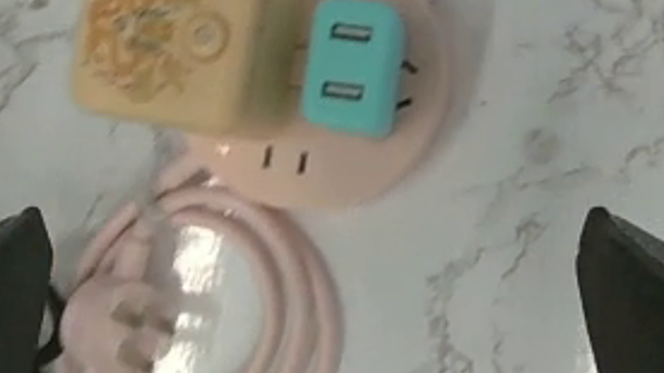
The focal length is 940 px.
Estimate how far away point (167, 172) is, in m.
0.37
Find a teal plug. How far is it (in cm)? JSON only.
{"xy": [357, 49], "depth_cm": 28.7}
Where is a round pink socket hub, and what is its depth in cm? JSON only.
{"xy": [318, 169], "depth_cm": 33.4}
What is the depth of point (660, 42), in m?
0.34
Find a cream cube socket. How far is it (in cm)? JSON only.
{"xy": [191, 30], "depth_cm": 28.1}
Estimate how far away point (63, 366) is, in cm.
36.3
